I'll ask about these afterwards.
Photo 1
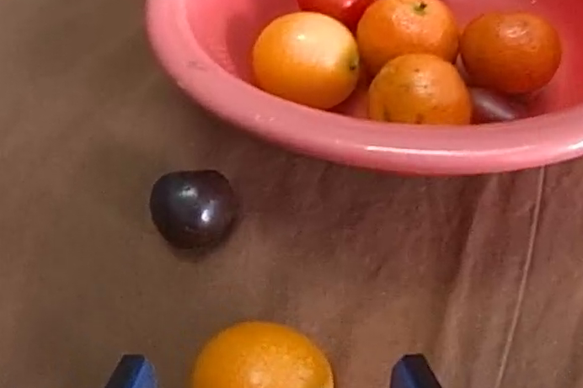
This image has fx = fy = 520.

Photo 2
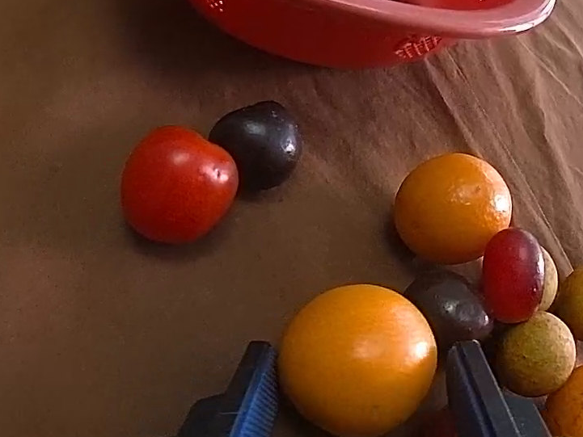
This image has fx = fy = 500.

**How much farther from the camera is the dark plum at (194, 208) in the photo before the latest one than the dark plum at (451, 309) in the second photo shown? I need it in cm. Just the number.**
3

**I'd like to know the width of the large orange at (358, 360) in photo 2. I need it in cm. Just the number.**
4

